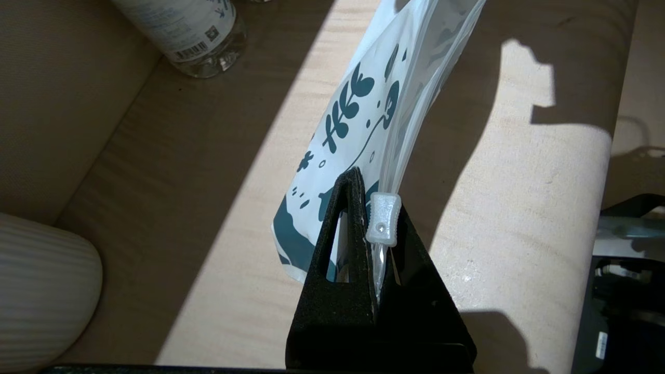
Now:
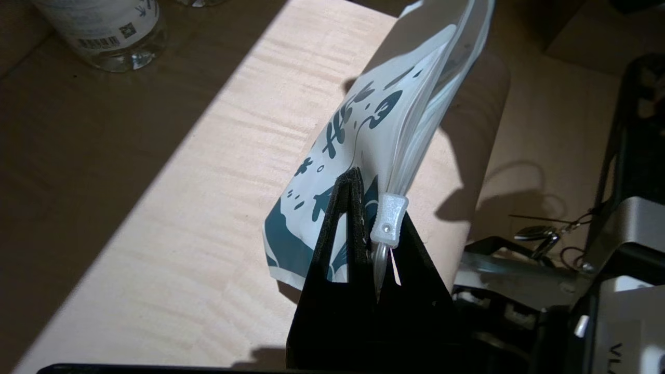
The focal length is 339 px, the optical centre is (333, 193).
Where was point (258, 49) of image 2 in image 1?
[329, 22]
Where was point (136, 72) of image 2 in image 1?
[225, 73]
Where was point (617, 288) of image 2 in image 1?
out of view
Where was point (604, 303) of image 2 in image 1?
out of view
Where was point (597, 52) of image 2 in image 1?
out of view
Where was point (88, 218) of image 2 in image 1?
[204, 206]
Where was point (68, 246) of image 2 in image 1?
[192, 232]
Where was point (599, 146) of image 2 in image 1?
out of view
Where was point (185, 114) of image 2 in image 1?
[271, 99]
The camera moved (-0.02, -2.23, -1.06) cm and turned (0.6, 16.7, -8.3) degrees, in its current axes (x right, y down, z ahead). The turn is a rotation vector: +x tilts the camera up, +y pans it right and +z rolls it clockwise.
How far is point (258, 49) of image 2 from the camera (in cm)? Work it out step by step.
In image 1: (329, 22)
Lens distortion: small
Without the rotation = (329, 22) rotated by (-0.6, -16.7, 8.3) degrees = (254, 14)
Disparity in y = 14 − 49 = -35 px
Pixels from centre = 14 − 193 = -179 px
Depth = (focal length × move down − pixels from centre × move ahead) ÷ disparity = (339 × (-2.23) − (-179) × (-1.06)) ÷ (-35) = (-755.97 − 189.74) ÷ (-35) = -945.71 ÷ (-35) = 27.0 cm
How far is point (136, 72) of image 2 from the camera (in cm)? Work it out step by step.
In image 1: (225, 73)
Lens distortion: small
Without the rotation = (225, 73) rotated by (-0.6, -16.7, 8.3) degrees = (125, 36)
Disparity in y = 36 − 72 = -36 px
Pixels from centre = 36 − 193 = -157 px
Depth = (focal length × move down − pixels from centre × move ahead) ÷ disparity = (339 × (-2.23) − (-157) × (-1.06)) ÷ (-36) = (-755.97 − 166.42) ÷ (-36) = -922.39 ÷ (-36) = 25.6 cm
